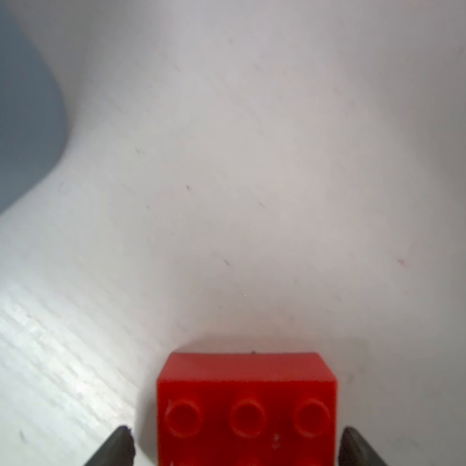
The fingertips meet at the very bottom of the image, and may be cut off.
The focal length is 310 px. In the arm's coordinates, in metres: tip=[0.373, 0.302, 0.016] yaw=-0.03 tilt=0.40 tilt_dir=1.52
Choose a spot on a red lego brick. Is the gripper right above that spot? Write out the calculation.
Red lego brick: pixel (245, 424)
Going straight down, the gripper lands at: (230, 444)
Offset right in the picture: about 0.004 m
Offset up in the picture: about 0.014 m
Picture right, in the arm's axes = (cos(yaw), sin(yaw)) = (cos(-0.03), sin(-0.03)) = (1.000, -0.030)
Picture up, in the arm's axes = (-sin(yaw), cos(yaw)) = (0.030, 1.000)
Move = offset right * picture right + offset up * picture up = 0.004 * (1.000, -0.030) + 0.014 * (0.030, 1.000) = (0.004, 0.014) m
Goal = tip + move = (0.373, 0.302) + (0.004, 0.014) = (0.377, 0.316) m
Length of the move = sqrt(0.004^2 + 0.014^2) = 0.015 m
Lined up (within 0.02 m)? 0.015 < 0.02, so yes
